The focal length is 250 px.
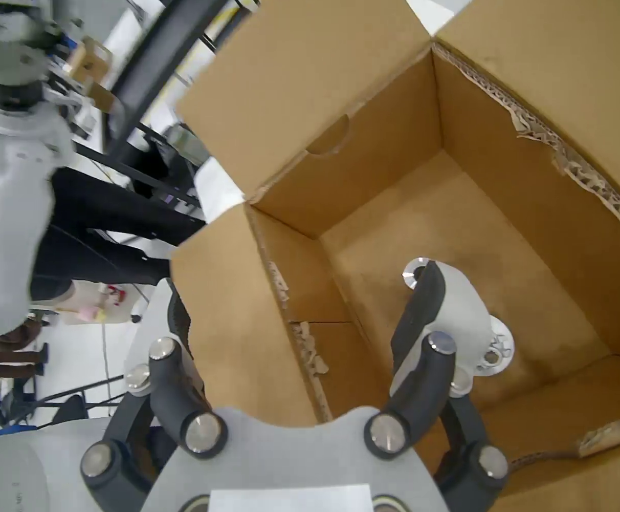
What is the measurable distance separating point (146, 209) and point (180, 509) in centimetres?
95.6

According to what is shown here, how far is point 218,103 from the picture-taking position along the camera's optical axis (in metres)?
0.251

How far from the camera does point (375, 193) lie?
1.196ft

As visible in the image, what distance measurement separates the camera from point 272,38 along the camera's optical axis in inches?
8.70

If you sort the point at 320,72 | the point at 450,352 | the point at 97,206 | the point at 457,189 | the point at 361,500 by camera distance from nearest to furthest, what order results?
the point at 361,500 → the point at 450,352 → the point at 320,72 → the point at 457,189 → the point at 97,206

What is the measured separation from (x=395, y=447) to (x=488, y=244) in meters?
0.305

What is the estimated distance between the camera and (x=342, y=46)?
21.5 centimetres

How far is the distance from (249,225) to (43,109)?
31.2 centimetres

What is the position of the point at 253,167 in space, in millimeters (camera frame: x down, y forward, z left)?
(-94, 269, 64)

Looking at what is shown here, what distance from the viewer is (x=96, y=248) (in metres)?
0.722

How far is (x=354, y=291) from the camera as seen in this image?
35.9cm

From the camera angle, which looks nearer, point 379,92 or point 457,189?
point 379,92

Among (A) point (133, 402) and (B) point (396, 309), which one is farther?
(B) point (396, 309)

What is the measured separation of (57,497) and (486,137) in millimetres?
673

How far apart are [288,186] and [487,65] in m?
0.204

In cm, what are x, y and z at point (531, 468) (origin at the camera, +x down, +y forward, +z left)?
(13.8, 15.0, -14.4)

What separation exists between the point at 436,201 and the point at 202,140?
296 mm

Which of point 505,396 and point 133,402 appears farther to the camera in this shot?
point 505,396

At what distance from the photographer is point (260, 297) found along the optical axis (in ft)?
0.772

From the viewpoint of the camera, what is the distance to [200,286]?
0.278m

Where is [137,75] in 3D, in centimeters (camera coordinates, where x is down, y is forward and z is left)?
(-47.0, 60.6, 45.3)

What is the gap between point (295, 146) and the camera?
10.01 inches

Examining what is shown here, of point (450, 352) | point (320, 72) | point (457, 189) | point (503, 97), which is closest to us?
point (450, 352)
